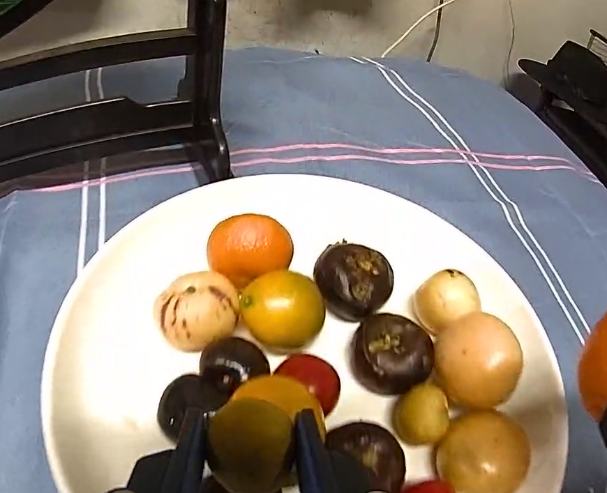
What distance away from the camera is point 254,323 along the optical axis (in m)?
0.187

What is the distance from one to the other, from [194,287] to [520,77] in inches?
52.01

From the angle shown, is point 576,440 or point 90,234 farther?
point 90,234

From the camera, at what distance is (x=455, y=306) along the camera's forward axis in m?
0.210

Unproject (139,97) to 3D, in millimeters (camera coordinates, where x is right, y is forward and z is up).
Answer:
(-143, 355, 141)

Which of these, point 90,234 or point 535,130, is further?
point 535,130

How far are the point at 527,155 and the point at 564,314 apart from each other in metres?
0.194

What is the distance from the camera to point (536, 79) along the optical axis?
38.12 inches

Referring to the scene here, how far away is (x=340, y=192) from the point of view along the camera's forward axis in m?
0.266

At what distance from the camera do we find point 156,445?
163 mm

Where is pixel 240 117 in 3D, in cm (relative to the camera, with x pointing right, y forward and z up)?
(-5.1, 35.0, 11.0)

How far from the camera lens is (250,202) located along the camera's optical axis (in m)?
0.251

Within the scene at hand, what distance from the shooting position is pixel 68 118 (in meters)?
0.242

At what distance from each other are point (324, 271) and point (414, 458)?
0.344 ft

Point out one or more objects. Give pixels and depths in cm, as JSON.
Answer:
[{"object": "white plate", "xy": [102, 372], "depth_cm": 17.2}, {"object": "yellow-green fruit", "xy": [248, 455], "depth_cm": 10.1}]

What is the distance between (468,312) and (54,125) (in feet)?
0.884

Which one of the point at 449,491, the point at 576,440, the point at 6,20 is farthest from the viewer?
the point at 576,440

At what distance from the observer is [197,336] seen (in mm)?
181
